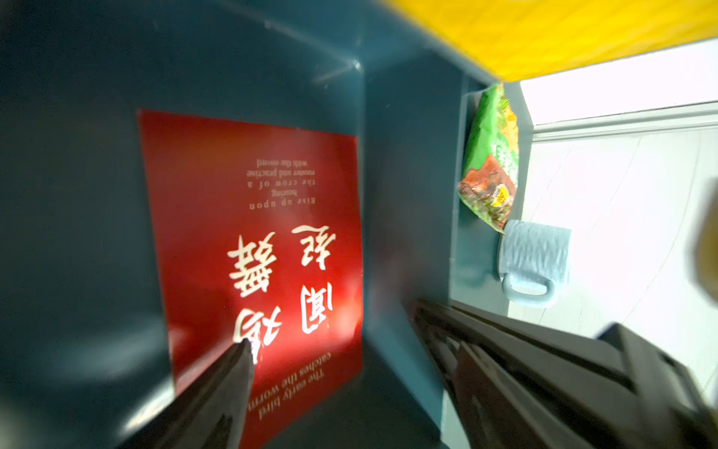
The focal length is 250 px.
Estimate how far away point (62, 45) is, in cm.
6.5
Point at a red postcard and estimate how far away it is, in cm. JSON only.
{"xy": [252, 189], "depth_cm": 9.8}
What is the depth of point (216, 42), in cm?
8.7
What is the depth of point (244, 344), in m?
0.095
